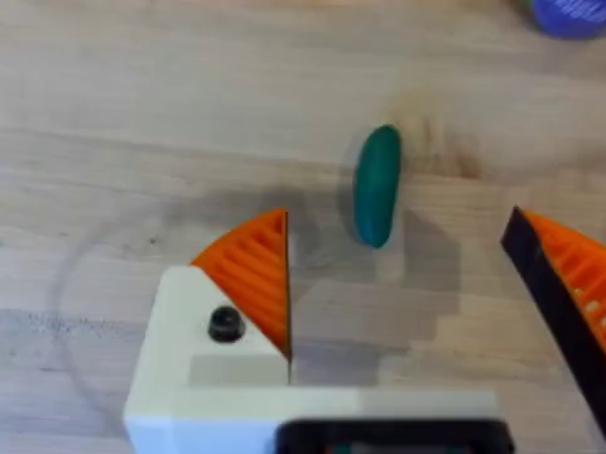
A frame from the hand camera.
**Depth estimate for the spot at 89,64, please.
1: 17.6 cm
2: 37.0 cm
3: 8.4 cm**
2

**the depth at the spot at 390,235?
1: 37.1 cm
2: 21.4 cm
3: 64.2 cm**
1

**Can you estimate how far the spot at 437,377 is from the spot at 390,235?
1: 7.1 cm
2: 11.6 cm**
2

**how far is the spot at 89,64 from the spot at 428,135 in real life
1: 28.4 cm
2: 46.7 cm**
1

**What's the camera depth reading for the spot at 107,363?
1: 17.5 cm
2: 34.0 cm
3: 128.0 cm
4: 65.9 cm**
2

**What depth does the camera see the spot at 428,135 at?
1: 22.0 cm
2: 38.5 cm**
2

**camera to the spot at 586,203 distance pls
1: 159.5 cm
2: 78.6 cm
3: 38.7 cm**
3

